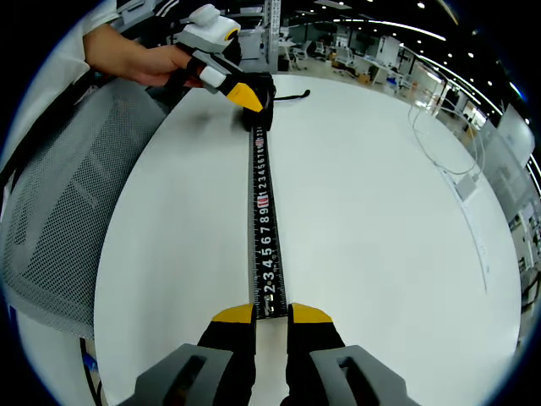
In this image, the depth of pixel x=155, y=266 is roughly 14.0 centimetres.
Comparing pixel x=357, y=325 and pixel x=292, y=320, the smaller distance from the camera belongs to pixel x=292, y=320.
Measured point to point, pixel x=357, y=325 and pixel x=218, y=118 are 35.5 centimetres apart.
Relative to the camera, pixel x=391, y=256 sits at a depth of 15.7 centimetres.
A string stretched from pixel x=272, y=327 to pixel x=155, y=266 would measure 12.1 centimetres.
